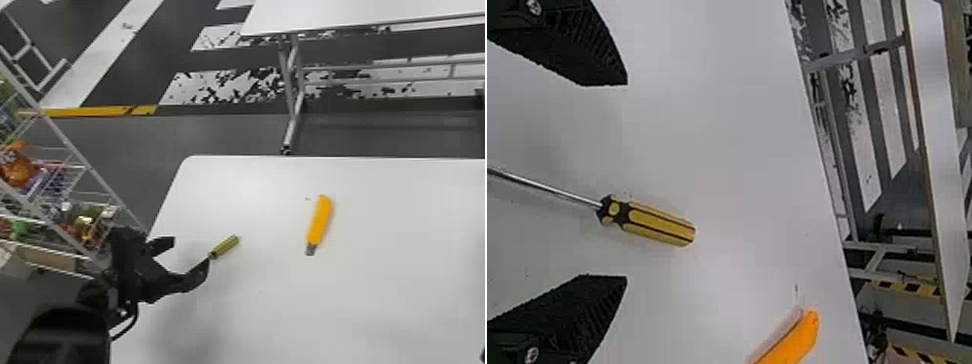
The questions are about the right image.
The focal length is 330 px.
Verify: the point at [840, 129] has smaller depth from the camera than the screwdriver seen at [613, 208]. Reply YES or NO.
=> NO.
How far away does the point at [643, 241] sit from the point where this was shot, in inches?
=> 10.2 inches.
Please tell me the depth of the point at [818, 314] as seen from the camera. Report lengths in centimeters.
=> 40.3 centimeters.
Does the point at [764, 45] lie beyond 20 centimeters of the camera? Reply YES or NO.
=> YES.
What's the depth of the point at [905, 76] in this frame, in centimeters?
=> 351.6 centimeters.
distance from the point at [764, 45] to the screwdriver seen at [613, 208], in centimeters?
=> 26.5 centimeters.
